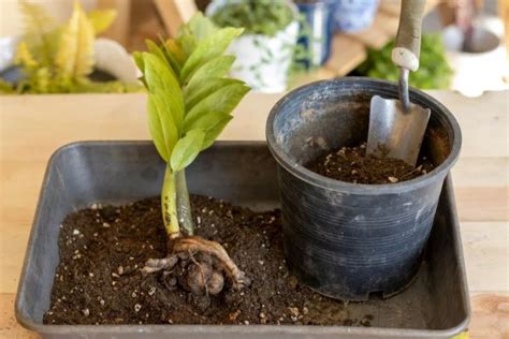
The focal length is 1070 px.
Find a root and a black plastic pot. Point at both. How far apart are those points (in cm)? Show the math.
Root: pixel (198, 266), depth ≈ 95.1 cm
Black plastic pot: pixel (352, 212), depth ≈ 90.7 cm
Offset across the image ≈ 14.2 cm
Depth offset = 95.1 - 90.7 = 4.4 cm
Total distance = √(offset across the image² + depth offset²) = √(14.2² + 4.4²) = 14.9 cm
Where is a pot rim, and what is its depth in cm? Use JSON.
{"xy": [366, 188], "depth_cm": 88.1}
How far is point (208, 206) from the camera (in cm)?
106.6
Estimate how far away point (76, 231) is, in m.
1.050
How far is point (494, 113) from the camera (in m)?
1.176
